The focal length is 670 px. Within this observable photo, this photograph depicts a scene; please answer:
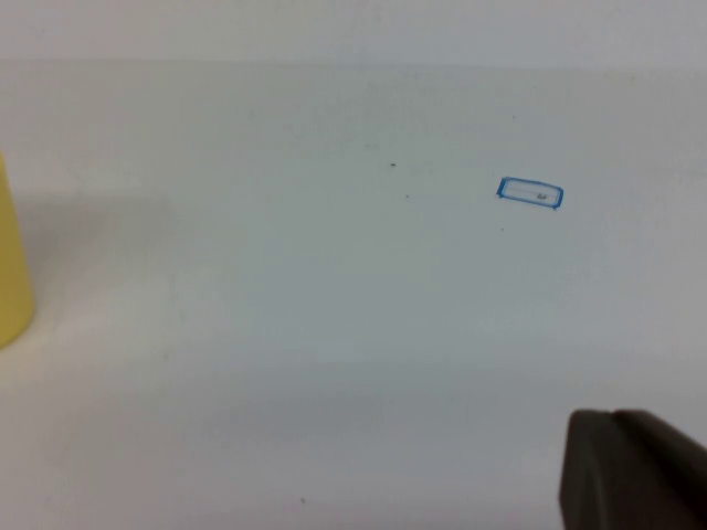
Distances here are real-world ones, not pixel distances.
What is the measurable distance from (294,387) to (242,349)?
3.2 cm

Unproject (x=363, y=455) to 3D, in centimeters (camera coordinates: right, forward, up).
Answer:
(0.8, 26.8, -7.3)

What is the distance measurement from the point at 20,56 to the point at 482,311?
1.293 feet

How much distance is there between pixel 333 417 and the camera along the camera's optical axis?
0.280m

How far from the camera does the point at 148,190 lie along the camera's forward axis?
15.25 inches

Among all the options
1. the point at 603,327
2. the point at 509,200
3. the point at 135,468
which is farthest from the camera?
the point at 509,200

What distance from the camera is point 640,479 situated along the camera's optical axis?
87 millimetres

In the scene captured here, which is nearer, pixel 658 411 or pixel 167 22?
pixel 658 411

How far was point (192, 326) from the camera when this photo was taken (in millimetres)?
313

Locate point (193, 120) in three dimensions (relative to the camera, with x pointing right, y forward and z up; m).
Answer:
(-0.100, 0.443, 0.100)

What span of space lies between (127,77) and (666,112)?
380 millimetres

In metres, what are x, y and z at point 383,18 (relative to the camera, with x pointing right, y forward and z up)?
(0.029, 0.489, 0.186)

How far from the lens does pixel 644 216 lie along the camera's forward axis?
15.10 inches

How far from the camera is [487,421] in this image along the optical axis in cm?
28.1

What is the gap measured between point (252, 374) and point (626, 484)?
8.75 inches

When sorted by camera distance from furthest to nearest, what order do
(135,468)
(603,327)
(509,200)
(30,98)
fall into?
(30,98) → (509,200) → (603,327) → (135,468)

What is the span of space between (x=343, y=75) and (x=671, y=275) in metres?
0.267

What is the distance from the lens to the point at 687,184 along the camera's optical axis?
1.338ft

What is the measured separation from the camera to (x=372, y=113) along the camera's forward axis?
1.497 feet

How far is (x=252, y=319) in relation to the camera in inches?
12.50

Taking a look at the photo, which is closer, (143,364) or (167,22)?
(143,364)

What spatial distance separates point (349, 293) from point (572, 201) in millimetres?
153

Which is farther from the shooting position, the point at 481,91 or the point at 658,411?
the point at 481,91
